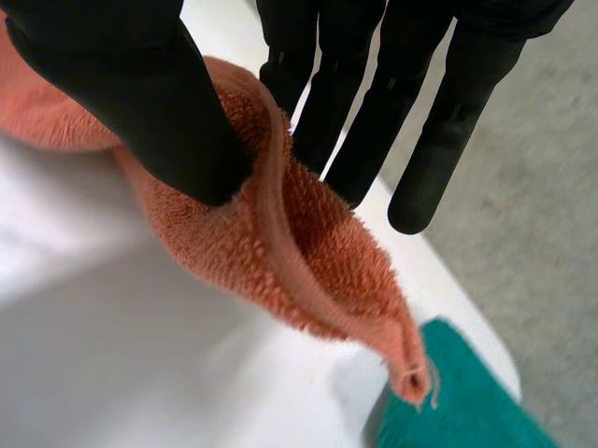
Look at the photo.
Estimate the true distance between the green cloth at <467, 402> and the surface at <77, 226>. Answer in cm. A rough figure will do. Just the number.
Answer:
32
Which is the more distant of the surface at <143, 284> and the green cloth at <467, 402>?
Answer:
green cloth at <467, 402>
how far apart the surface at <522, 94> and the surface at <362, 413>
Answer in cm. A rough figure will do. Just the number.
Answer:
46
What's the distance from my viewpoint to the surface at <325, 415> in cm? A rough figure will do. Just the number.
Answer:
24
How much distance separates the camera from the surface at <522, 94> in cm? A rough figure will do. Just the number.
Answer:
49
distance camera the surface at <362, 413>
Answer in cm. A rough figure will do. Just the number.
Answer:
26
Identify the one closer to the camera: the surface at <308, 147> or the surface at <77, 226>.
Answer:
surface at <308, 147>
